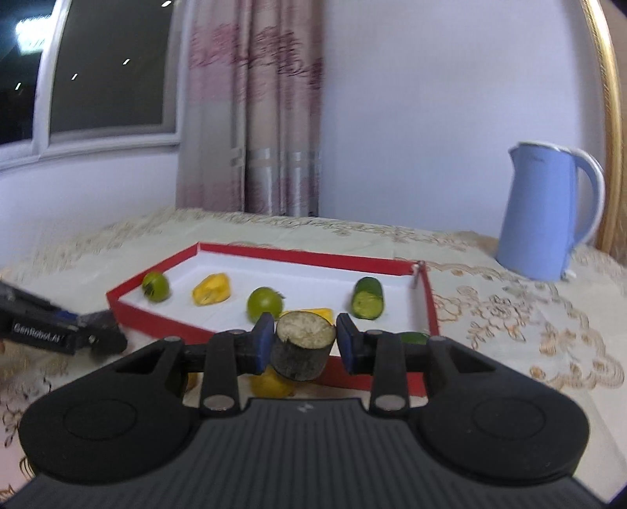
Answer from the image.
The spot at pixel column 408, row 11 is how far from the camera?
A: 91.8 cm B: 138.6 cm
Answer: A
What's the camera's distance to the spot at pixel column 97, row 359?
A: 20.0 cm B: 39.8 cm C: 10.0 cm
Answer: A
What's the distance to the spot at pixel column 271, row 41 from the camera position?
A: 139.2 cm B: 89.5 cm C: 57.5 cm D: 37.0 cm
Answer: B
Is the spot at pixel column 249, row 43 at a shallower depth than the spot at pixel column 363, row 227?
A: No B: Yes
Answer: A
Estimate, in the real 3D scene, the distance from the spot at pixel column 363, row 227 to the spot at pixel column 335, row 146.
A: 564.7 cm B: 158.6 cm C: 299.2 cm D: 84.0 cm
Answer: D
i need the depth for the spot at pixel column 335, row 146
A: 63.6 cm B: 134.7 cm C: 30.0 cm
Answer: B
